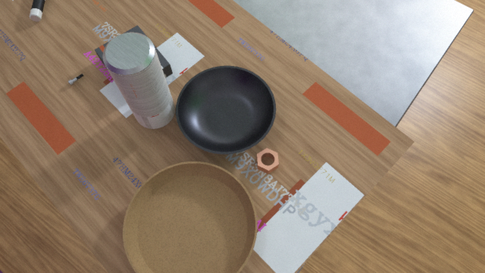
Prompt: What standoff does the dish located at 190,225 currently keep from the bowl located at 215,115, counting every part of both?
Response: ~13 mm

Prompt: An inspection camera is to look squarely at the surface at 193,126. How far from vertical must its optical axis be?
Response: ~39 deg

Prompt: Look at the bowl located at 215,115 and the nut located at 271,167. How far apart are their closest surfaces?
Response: ~13 mm

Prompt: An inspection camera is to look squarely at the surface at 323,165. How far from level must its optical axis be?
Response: ~90 deg

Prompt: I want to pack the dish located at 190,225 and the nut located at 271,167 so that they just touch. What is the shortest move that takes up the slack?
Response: ~32 mm

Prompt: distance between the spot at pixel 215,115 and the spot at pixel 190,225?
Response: ~145 mm

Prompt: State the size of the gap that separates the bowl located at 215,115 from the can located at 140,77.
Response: ~6 mm

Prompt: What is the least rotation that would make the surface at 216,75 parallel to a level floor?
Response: ~56 deg

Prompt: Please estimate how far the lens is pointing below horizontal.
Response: ~66 deg

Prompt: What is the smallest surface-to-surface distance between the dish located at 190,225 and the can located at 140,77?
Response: ~62 mm

